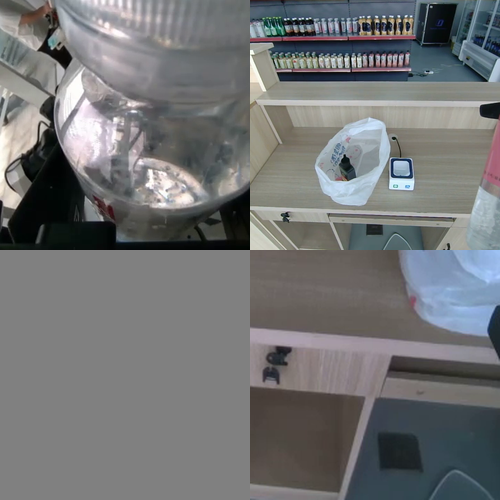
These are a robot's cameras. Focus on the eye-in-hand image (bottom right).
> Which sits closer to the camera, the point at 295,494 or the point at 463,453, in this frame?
point at 295,494
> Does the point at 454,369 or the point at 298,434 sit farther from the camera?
point at 298,434
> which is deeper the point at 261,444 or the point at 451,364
point at 261,444
